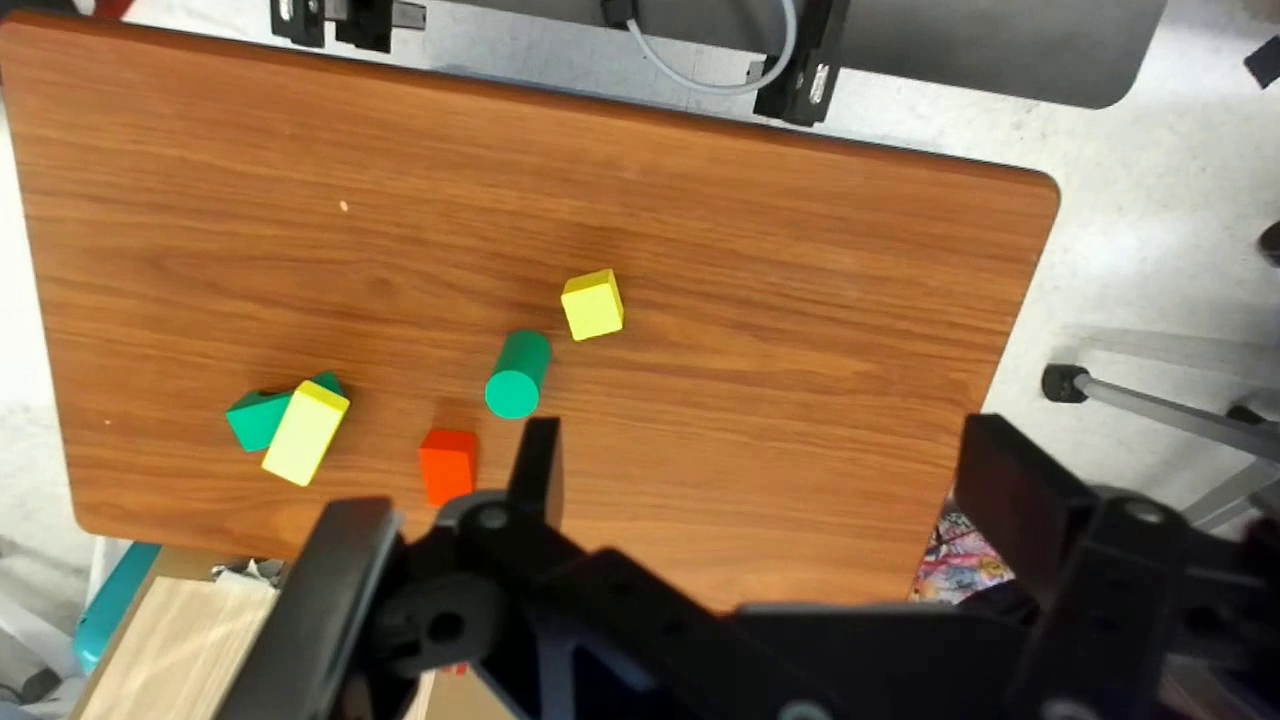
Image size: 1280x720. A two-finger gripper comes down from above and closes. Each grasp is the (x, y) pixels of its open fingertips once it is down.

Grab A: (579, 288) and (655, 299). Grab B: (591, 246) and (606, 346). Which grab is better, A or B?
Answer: B

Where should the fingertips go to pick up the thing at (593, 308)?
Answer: [[570, 240], [617, 354]]

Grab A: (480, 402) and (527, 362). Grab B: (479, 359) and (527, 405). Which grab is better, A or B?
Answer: B

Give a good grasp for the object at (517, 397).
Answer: [[481, 353], [558, 387]]

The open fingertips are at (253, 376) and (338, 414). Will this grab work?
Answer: No

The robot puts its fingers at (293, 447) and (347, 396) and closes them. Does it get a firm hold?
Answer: No

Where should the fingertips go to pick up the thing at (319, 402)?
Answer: [[316, 357], [331, 467]]

